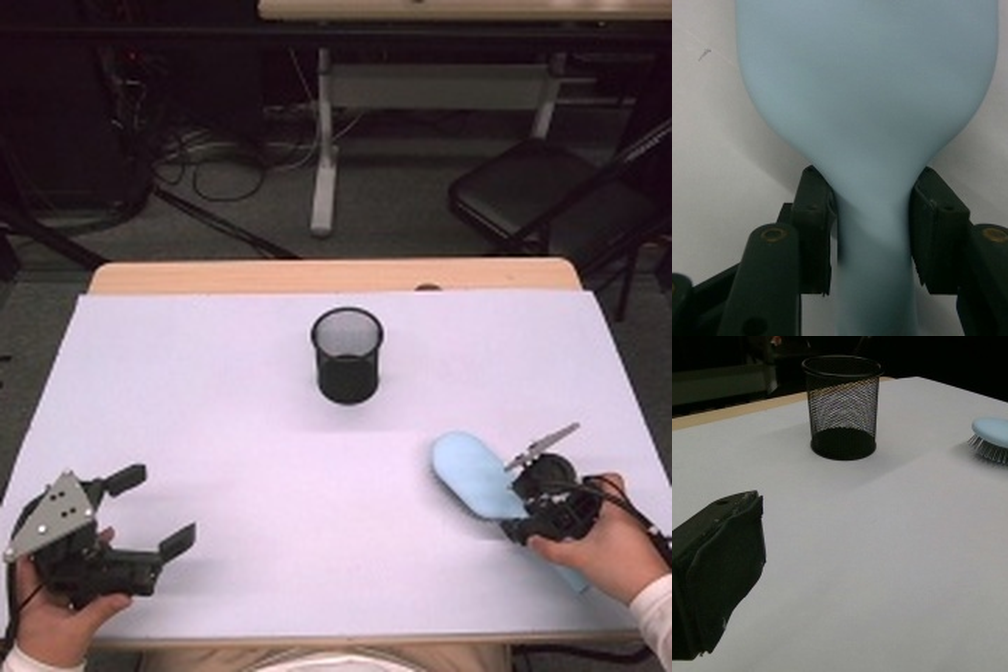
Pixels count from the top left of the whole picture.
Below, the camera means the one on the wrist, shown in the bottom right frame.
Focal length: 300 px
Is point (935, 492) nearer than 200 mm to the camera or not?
Nope.

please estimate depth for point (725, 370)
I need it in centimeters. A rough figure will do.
171

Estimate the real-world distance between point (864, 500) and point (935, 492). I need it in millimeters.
78

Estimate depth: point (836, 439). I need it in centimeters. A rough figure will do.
35

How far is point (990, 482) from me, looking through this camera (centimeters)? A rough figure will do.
33

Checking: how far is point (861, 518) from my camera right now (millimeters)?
278

